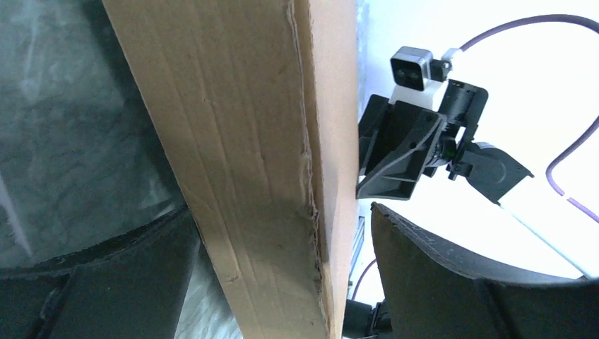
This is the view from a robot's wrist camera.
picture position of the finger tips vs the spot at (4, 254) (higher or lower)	Higher.
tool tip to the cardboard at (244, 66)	81 mm.
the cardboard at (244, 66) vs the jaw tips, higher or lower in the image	Higher.
